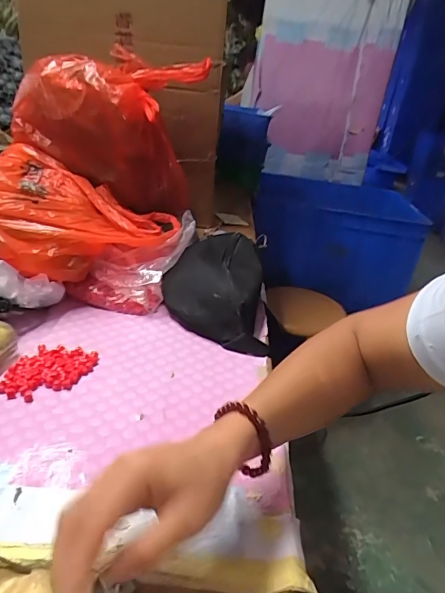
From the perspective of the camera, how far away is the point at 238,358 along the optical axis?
0.564 m

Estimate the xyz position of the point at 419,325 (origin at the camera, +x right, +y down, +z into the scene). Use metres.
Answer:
(0.146, 0.021, 0.331)

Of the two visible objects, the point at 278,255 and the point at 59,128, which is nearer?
the point at 59,128

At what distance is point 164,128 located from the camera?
0.825 metres

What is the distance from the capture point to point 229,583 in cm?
30.9

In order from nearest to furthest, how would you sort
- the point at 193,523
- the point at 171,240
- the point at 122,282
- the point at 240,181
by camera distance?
the point at 193,523, the point at 122,282, the point at 171,240, the point at 240,181

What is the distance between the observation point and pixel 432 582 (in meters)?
1.109

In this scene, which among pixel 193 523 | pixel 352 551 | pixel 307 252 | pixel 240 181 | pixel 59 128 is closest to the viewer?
pixel 193 523

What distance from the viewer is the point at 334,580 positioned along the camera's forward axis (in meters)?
1.087

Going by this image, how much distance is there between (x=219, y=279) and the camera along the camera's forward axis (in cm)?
63.1

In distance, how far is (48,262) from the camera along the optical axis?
0.590 metres

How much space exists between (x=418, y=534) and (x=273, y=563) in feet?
3.984

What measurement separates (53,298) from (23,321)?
0.167ft

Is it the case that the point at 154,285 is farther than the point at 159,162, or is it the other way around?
the point at 159,162

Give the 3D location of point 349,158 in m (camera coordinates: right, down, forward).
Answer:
(0.680, -0.736, 2.385)

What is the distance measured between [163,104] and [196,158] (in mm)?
123

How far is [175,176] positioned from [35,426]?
0.621 metres

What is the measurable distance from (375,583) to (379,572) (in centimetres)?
4.0

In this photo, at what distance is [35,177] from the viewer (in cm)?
70.8

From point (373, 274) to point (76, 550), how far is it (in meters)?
1.596

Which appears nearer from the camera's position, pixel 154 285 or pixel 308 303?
pixel 154 285

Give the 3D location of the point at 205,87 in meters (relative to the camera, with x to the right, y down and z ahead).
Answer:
(-0.037, -0.448, 0.955)

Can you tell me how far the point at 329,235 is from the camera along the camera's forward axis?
1.619 meters
